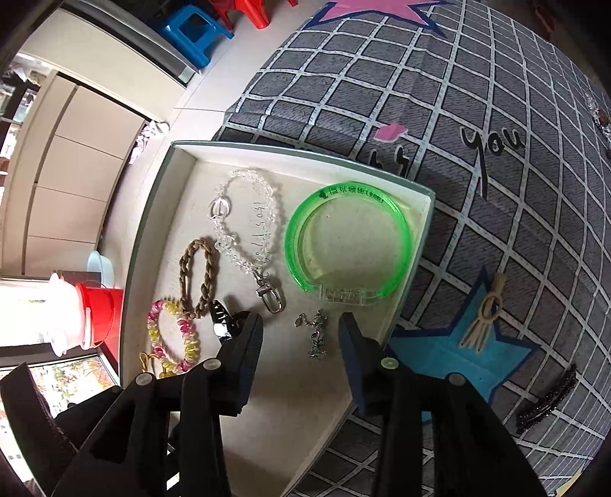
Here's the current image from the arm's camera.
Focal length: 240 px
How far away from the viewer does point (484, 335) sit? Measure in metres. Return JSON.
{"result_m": 0.114}

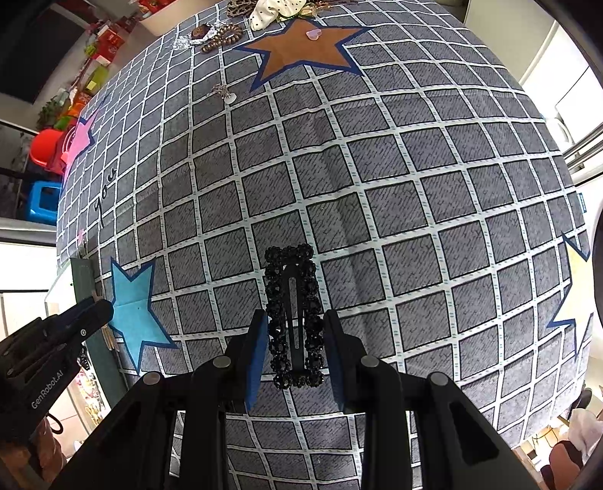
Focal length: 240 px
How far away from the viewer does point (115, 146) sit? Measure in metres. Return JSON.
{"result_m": 0.235}

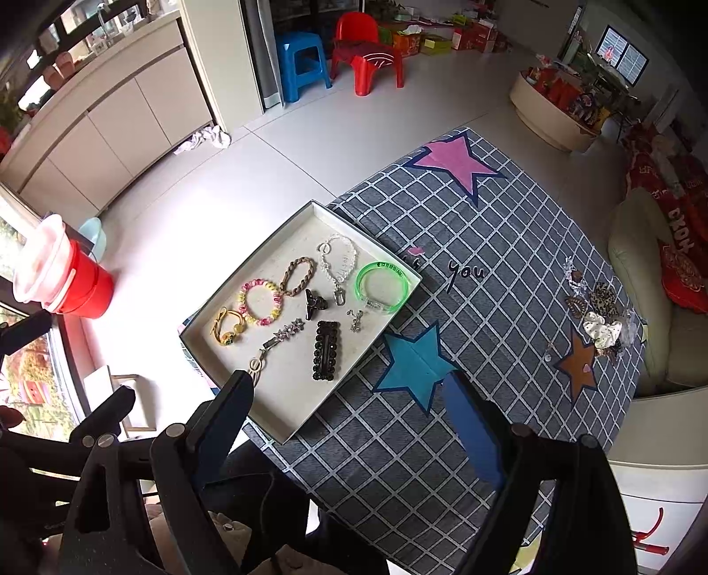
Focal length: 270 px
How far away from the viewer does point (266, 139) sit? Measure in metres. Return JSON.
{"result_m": 1.229}

